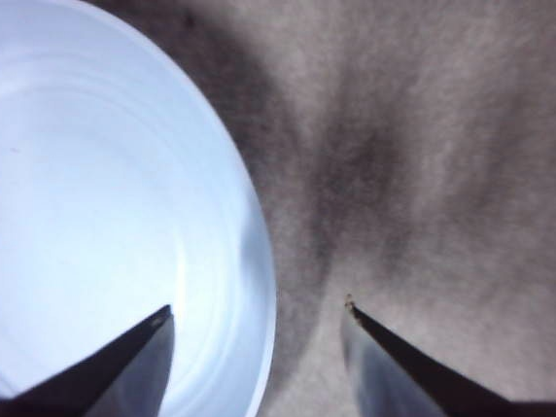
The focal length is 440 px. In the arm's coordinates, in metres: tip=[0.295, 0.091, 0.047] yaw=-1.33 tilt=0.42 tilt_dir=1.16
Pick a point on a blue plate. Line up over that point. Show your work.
Blue plate: at (56, 194)
Going straight down, the gripper lands at: (279, 319)
Offset right in the image ≈ -0.100 m
Offset up in the image ≈ 0.037 m
Image right, in the arm's axes = (cos(yaw), sin(yaw)) = (cos(-1.33), sin(-1.33)) = (0.238, -0.971)
Image up, in the arm's axes = (-sin(yaw), cos(yaw)) = (0.971, 0.238)
Move = offset right × image right + offset up × image up = -0.100 × (0.238, -0.971) + 0.037 × (0.971, 0.238) = (0.012, 0.106) m
New position = tip + move = (0.295, 0.091) + (0.012, 0.106) = (0.307, 0.197) m
Length of the move = √(0.012² + 0.106²) = 0.107 m
Lined up before moving (within 0.02 m)? 0.107 ≥ 0.02, so no
